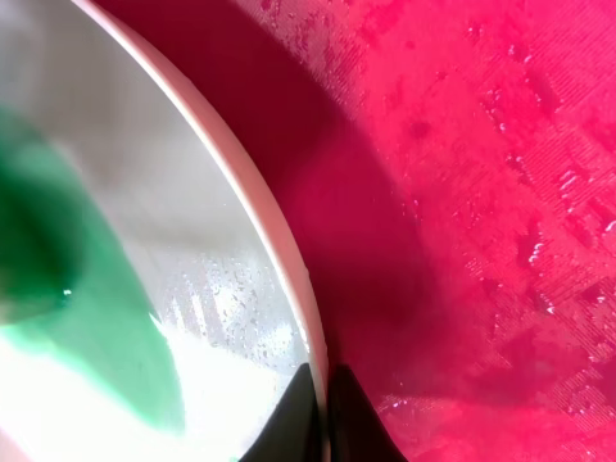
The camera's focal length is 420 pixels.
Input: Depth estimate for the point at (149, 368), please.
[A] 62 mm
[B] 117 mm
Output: B
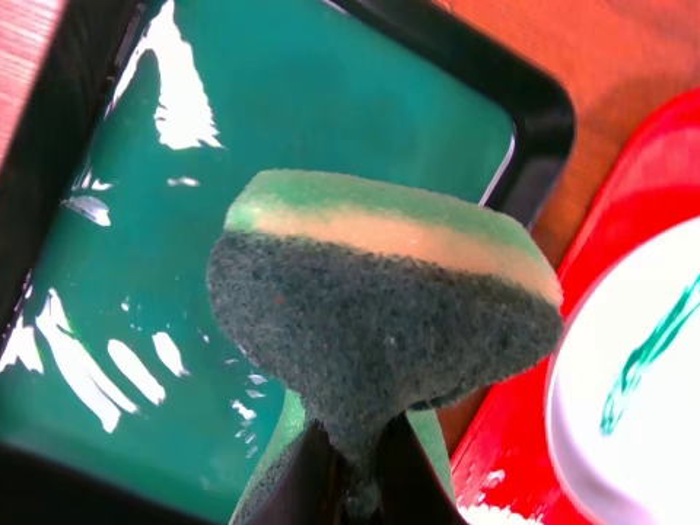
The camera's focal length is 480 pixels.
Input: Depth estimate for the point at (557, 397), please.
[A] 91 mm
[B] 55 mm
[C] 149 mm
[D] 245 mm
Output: D
